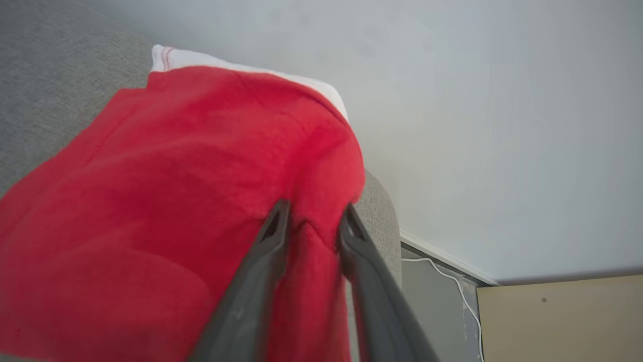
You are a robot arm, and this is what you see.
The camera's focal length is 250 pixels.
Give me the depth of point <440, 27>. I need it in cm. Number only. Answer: 28.3
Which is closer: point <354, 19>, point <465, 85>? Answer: point <354, 19>
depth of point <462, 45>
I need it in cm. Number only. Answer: 29.6
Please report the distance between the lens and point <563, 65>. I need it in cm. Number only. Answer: 29.2
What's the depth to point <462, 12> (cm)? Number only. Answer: 26.4
